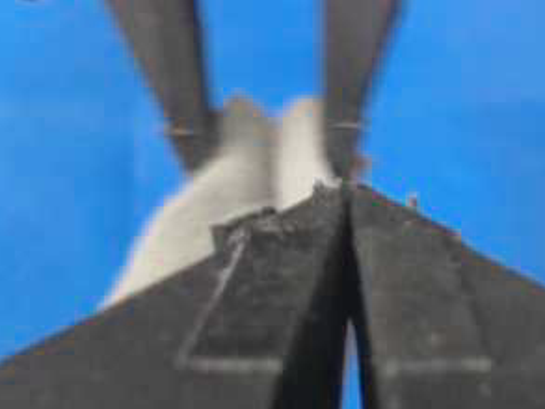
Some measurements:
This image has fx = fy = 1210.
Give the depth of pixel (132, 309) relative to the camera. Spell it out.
Eleven centimetres.
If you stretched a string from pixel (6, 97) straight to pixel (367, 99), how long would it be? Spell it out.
Thirty-four centimetres.
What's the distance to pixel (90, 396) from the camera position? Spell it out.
Nine centimetres.
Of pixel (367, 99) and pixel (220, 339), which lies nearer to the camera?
Pixel (220, 339).
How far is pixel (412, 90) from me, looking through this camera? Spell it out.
Fifty-nine centimetres.
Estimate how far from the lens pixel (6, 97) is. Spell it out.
Sixty-three centimetres.
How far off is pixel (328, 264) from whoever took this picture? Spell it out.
Twelve centimetres.
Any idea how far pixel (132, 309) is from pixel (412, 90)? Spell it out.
Fifty centimetres.
